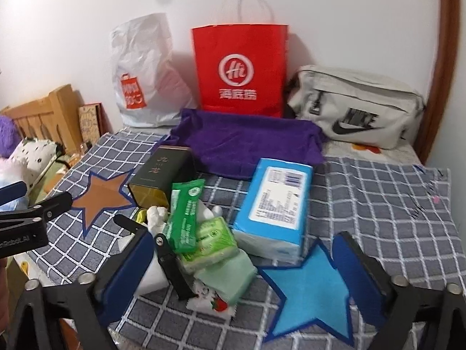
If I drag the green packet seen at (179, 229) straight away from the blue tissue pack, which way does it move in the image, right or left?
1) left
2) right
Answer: 1
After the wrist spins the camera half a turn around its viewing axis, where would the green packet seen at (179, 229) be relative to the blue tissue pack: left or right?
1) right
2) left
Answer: 1
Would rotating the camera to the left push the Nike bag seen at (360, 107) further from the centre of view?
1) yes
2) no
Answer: 1
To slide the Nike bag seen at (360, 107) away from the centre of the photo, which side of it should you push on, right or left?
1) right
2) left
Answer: 2
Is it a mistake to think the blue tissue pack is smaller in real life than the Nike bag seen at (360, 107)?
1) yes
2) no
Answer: 2
